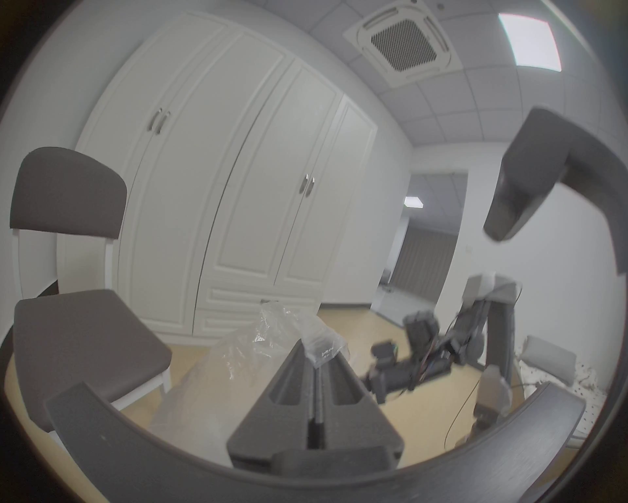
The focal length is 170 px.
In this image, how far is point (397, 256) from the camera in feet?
19.26

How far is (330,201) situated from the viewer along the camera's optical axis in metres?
1.03

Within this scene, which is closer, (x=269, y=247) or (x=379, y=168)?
(x=269, y=247)

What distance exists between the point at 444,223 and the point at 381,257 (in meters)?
4.50

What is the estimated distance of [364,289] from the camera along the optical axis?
7.970ft

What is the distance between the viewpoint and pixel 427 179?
10.412 ft

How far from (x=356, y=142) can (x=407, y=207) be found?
504.0cm

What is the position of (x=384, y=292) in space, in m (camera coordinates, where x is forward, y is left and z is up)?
(4.860, -2.149, -1.226)

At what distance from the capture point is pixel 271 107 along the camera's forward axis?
2.244ft

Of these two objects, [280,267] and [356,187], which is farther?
[356,187]

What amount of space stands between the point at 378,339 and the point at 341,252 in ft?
3.45

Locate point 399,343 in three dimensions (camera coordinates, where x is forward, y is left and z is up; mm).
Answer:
(1641, -967, -1019)

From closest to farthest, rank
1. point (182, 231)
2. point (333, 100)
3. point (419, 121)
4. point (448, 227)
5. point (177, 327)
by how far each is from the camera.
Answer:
point (182, 231)
point (177, 327)
point (333, 100)
point (419, 121)
point (448, 227)

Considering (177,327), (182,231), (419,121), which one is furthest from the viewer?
(419,121)

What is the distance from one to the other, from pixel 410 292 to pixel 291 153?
6275 mm

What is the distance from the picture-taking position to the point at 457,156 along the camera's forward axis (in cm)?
182.2

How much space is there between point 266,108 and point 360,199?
1475 mm

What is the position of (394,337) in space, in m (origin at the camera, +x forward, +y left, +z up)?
(1.784, -0.972, -1.016)

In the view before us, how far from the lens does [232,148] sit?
653 millimetres

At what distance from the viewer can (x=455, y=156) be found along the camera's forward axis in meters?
1.84

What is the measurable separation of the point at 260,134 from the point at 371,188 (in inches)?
64.30

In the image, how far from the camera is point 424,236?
5.31m

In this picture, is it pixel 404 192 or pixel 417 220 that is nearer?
pixel 404 192
